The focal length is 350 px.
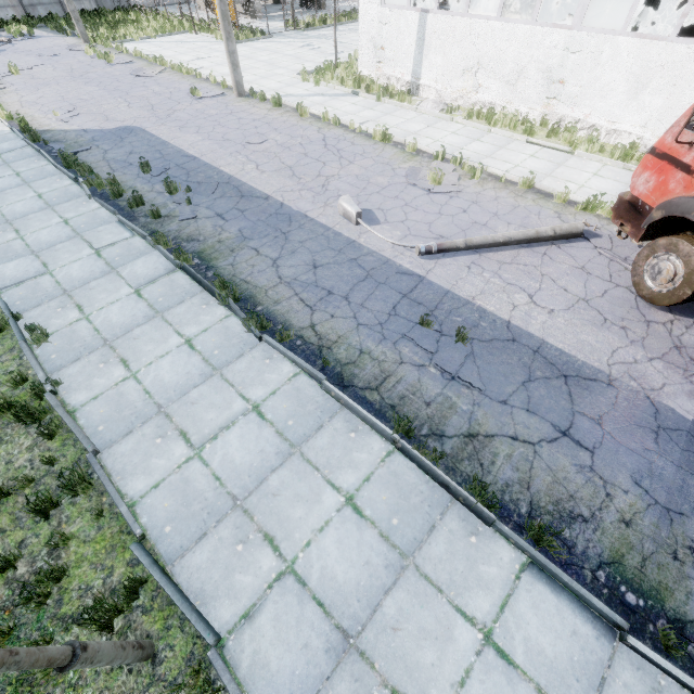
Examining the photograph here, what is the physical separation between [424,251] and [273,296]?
3.44 m

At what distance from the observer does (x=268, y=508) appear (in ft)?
14.7

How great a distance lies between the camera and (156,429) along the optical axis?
5.17 metres

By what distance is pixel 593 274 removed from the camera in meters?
7.47

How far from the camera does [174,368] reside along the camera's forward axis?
591 cm

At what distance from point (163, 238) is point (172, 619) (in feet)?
24.2

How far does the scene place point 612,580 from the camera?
156 inches

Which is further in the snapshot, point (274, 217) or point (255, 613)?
point (274, 217)

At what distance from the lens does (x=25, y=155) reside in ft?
37.9

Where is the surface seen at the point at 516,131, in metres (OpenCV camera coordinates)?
(6.26, -7.94, 12.80)

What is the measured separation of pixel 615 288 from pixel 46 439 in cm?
1049

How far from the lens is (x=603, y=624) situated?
12.0 ft

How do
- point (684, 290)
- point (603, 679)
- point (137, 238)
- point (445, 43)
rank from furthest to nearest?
point (445, 43)
point (137, 238)
point (684, 290)
point (603, 679)

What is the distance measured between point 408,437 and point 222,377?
3149 mm

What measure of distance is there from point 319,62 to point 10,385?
22071 millimetres

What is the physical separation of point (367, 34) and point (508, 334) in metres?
16.8

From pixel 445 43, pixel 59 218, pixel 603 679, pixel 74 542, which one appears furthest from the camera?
pixel 445 43

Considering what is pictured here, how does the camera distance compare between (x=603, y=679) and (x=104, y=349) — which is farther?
(x=104, y=349)

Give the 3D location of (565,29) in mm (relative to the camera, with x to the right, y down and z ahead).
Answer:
(7064, -10255, 11219)

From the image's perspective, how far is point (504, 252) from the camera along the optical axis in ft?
26.3

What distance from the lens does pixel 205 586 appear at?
12.9 ft

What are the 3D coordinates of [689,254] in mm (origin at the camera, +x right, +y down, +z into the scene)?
(5893, -1597, 5977)

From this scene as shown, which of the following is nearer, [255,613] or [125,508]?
[255,613]
